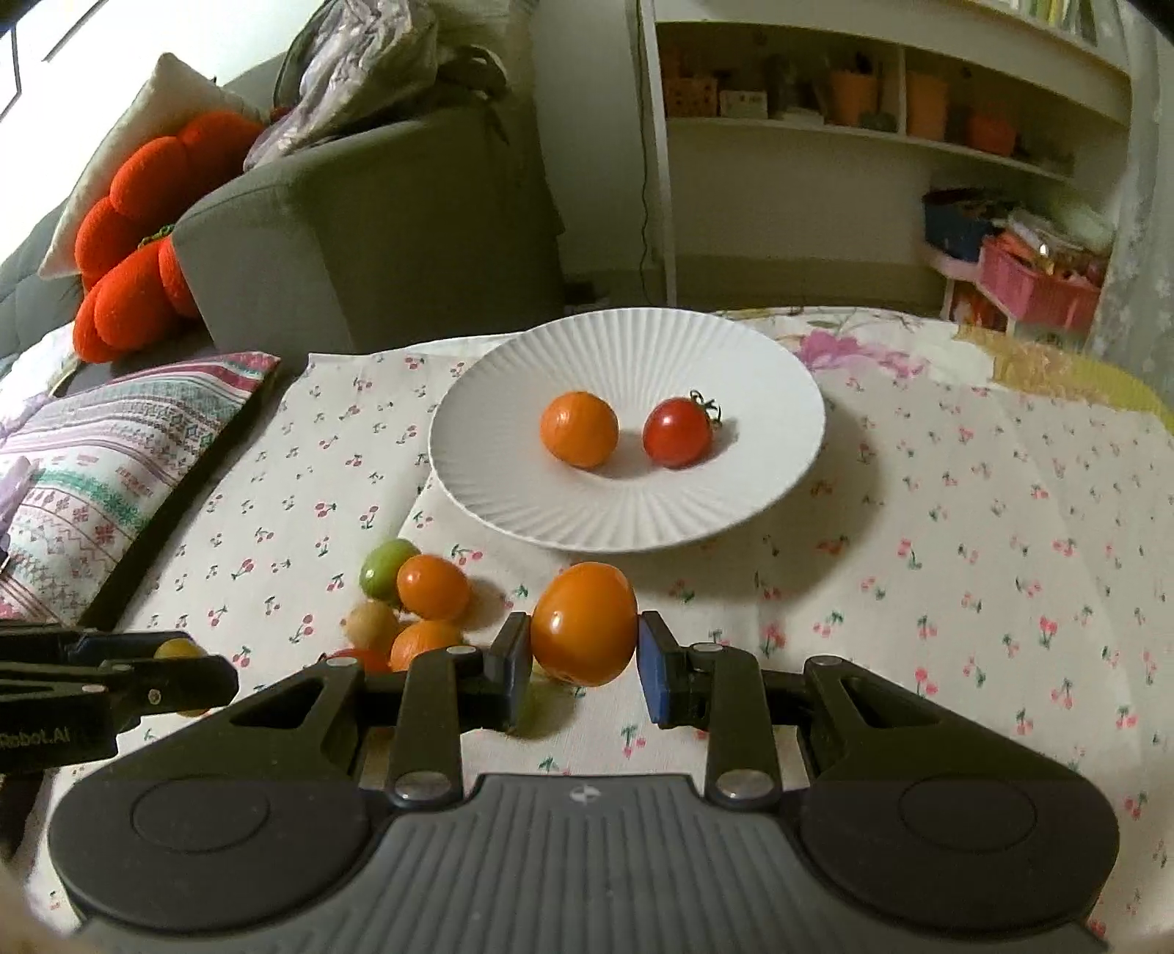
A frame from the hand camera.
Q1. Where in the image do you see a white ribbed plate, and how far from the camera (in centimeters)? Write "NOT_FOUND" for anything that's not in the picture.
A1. (770, 367), 30 centimeters

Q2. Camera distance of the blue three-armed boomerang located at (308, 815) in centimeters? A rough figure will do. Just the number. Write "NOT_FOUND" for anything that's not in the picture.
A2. NOT_FOUND

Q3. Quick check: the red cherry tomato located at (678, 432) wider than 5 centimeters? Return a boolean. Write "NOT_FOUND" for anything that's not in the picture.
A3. False

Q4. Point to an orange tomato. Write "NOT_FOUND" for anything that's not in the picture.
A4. (583, 623)

